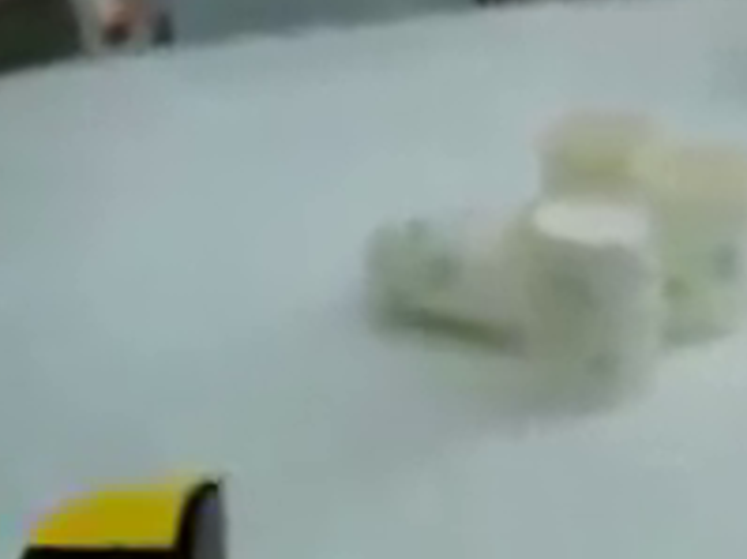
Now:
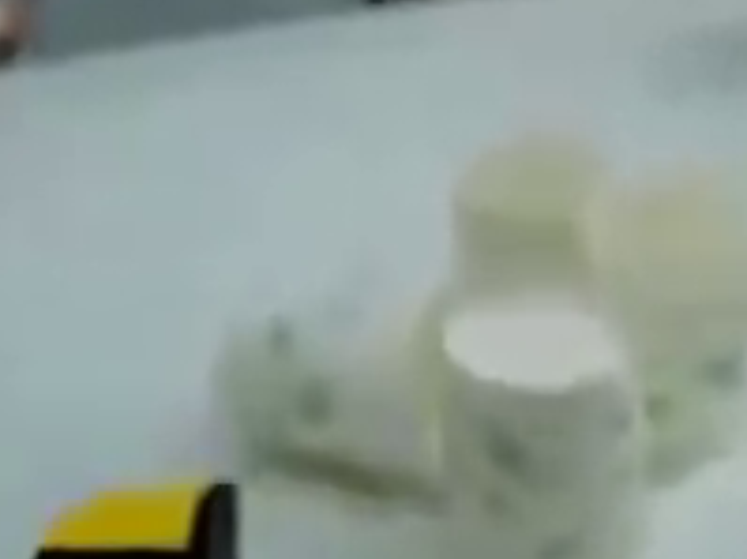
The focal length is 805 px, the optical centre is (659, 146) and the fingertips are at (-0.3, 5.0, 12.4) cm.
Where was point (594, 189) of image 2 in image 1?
[646, 139]
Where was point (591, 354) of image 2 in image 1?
[629, 227]
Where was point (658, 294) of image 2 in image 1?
[680, 200]
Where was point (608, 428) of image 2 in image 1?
[638, 275]
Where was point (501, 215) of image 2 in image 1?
[575, 152]
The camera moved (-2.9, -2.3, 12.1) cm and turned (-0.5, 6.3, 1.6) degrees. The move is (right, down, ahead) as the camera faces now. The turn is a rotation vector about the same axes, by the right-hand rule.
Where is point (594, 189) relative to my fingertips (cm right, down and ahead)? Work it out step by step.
In image 1: (646, 139)
Lens distortion: small
Without the rotation = (646, 139) rotated by (0.5, -6.3, -1.6) degrees = (557, 133)
Disparity in y = 133 - 189 = -56 px
Pixels from centre = 133 - 146 = -13 px
Depth = (focal length * move down - pixels from centre * move ahead) / disparity = (805 * (-2.3) - (-13) * 12.1) / (-56) = (-1851.5 - (-157.3)) / (-56) = -1694.2 / (-56) = 30.3 cm
Right of the camera = (x - centre x) * depth / focal length = (594 - 659) * 30.3 / 805 = -2.4 cm
Down from the camera = (y - centre y) * depth / focal length = (189 - 146) * 30.3 / 805 = 1.6 cm
From the fingertips = (right, down, depth) - fingertips = (-2.4, 1.6, 30.3) - (-0.3, 5.0, 12.4) = (-2.1, -3.4, 17.9) cm
Between the fingers? no
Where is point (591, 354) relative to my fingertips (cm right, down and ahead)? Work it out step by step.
In image 1: (629, 227)
Lens distortion: small
Without the rotation = (629, 227) rotated by (0.5, -6.3, -1.6) degrees = (542, 223)
Disparity in y = 223 - 354 = -131 px
Pixels from centre = 223 - 146 = 77 px
Depth = (focal length * move down - pixels from centre * move ahead) / disparity = (805 * (-2.3) - 77 * 12.1) / (-131) = (-1851.5 - 931.7) / (-131) = -2783.2 / (-131) = 21.2 cm
Right of the camera = (x - centre x) * depth / focal length = (591 - 659) * 21.2 / 805 = -1.8 cm
Down from the camera = (y - centre y) * depth / focal length = (354 - 146) * 21.2 / 805 = 5.5 cm
From the fingertips = (right, down, depth) - fingertips = (-1.8, 5.5, 21.2) - (-0.3, 5.0, 12.4) = (-1.5, 0.5, 8.8) cm
Between the fingers? no
